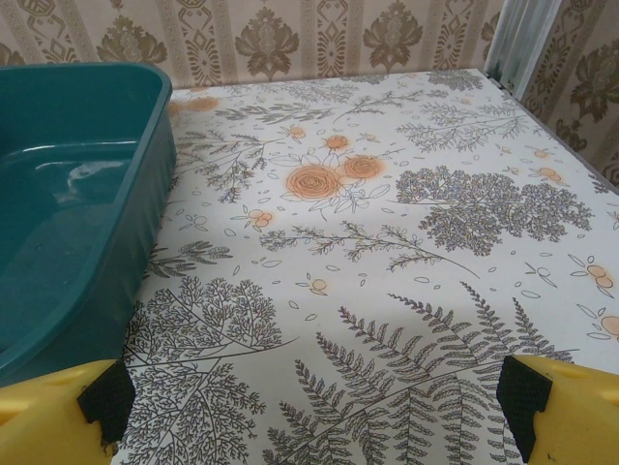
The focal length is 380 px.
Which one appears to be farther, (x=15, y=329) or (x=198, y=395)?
(x=15, y=329)

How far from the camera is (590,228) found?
0.245 meters

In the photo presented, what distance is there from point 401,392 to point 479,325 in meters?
0.057

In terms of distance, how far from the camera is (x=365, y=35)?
0.417 metres

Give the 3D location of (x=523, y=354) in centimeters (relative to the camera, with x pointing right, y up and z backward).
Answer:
(10.5, -6.0, -18.5)

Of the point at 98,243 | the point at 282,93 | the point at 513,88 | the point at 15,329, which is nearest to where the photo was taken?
the point at 98,243

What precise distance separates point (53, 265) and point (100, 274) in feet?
0.345

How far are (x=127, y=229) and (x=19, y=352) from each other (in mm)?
73

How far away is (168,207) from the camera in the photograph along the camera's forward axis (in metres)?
0.260

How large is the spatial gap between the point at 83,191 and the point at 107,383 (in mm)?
227

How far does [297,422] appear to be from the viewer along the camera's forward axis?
6.43 inches

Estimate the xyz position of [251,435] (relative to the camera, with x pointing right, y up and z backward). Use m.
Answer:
(-0.026, -0.086, -0.160)

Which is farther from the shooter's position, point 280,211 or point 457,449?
point 280,211

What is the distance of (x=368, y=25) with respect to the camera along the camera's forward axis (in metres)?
0.410

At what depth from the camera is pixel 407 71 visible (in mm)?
455

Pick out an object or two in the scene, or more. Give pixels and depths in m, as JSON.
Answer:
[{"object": "dark teal bin", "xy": [68, 203], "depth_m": 0.258}]

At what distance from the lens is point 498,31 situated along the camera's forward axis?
0.432 metres

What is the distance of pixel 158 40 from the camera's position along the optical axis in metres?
0.387
